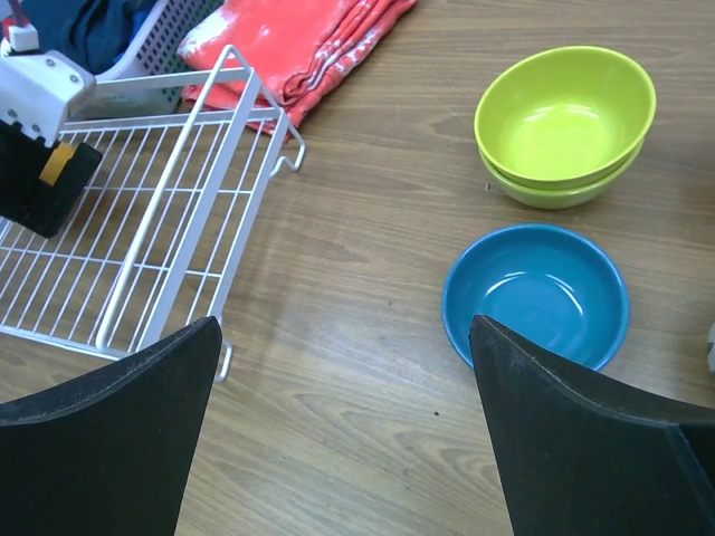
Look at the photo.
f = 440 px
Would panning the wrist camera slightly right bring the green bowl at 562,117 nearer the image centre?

Yes

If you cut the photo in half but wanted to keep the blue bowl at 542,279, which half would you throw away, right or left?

Left

